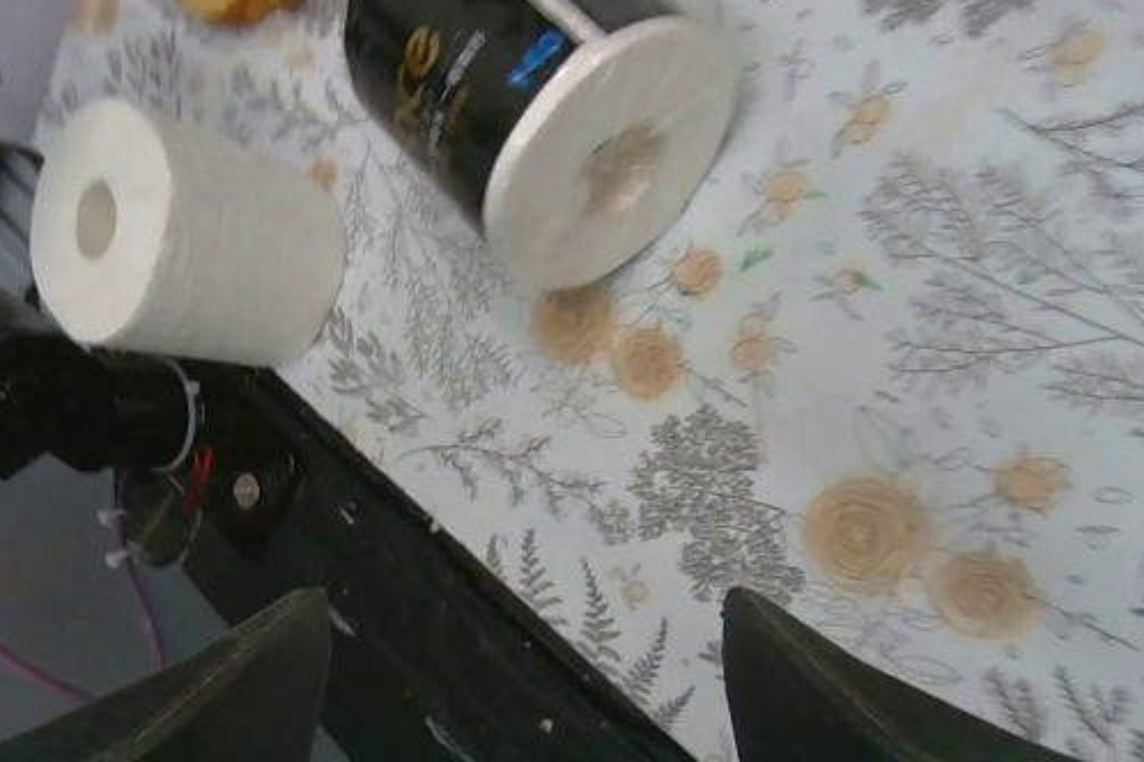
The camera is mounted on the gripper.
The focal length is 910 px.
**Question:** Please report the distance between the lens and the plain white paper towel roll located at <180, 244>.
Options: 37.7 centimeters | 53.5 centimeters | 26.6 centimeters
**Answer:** 37.7 centimeters

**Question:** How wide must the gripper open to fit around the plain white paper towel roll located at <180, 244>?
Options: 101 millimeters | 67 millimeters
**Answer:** 101 millimeters

